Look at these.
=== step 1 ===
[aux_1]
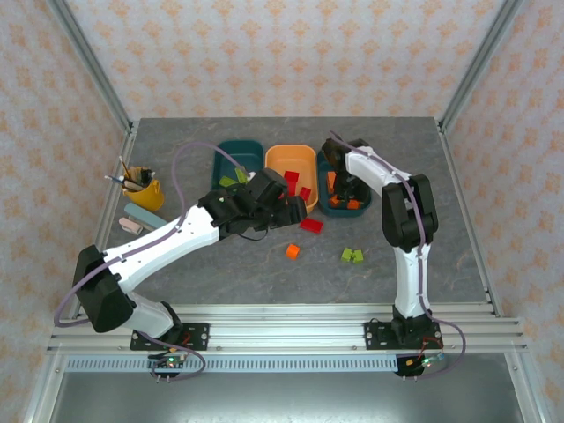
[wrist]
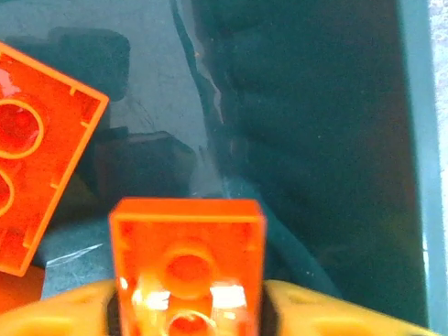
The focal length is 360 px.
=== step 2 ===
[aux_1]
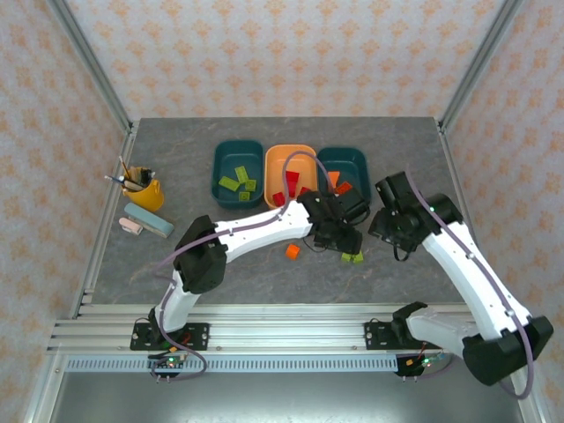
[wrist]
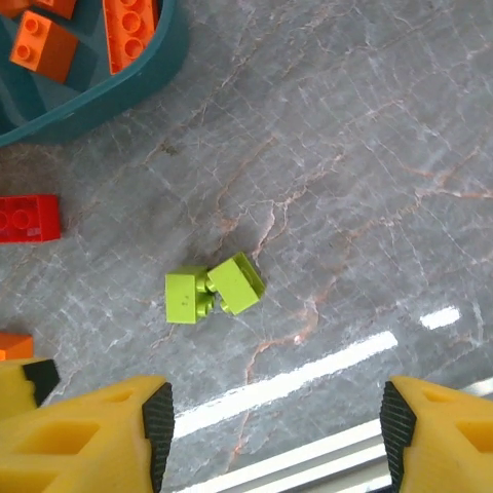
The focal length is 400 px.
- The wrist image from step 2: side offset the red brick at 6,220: left 184 millimetres
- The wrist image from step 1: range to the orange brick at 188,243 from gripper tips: 22 millimetres
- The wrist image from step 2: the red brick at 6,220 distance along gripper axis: 182 millimetres
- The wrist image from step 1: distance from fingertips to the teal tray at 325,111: 57 millimetres
